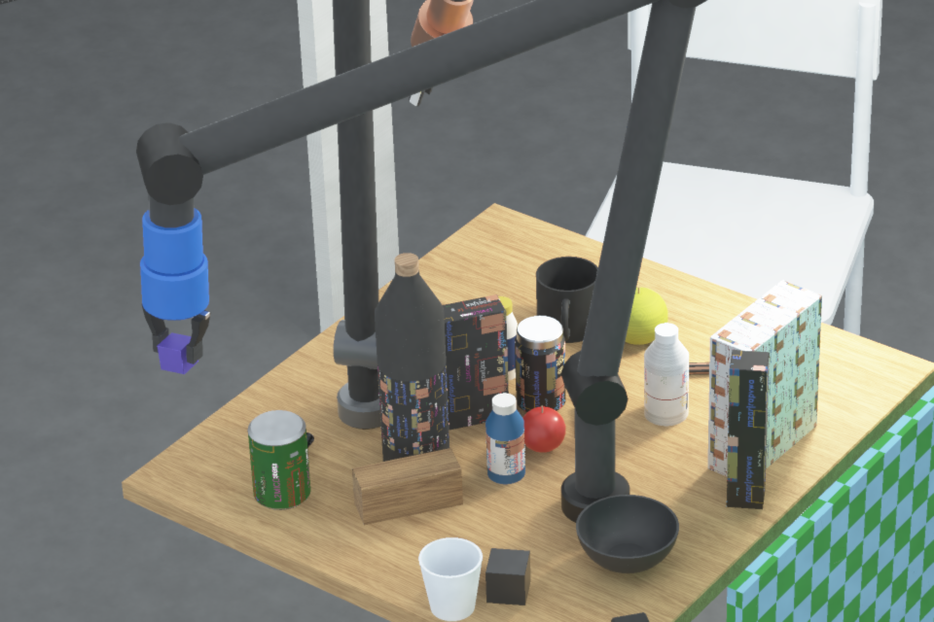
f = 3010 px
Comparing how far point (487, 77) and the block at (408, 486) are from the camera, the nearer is the block at (408, 486).
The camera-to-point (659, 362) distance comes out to 3.92 m.
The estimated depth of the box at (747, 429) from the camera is 3.75 m.
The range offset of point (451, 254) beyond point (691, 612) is 0.66 m.
